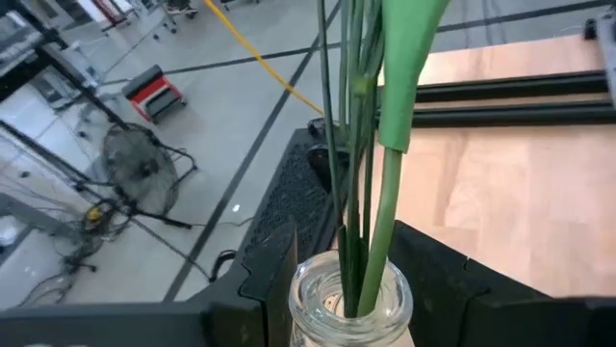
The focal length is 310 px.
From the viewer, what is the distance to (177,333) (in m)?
0.036

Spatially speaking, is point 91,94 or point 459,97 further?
point 91,94

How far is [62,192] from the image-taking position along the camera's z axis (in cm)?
254.8

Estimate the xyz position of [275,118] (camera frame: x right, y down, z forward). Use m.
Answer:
(-0.240, -0.401, 2.146)

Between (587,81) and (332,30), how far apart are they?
8.181 ft

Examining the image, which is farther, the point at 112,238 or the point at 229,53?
the point at 229,53

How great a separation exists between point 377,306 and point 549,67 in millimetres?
491

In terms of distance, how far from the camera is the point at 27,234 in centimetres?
237.9

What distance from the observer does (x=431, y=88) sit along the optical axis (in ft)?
1.504

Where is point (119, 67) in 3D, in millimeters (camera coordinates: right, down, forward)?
(-2668, -1516, 4320)

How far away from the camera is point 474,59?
0.486m

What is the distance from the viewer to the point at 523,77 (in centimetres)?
40.4

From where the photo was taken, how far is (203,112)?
2.604 m

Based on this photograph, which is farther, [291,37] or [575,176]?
[291,37]

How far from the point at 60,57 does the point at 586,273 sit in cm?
289.1

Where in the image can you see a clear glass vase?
(332, 327)

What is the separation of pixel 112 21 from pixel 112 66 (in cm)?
109.1

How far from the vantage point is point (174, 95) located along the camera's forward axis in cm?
280.9
